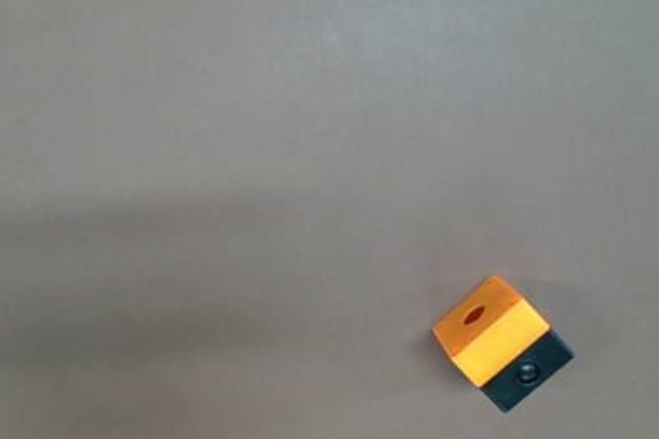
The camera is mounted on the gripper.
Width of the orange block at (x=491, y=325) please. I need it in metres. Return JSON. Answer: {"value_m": 0.070}
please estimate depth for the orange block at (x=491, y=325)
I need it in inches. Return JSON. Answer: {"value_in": 19.1}
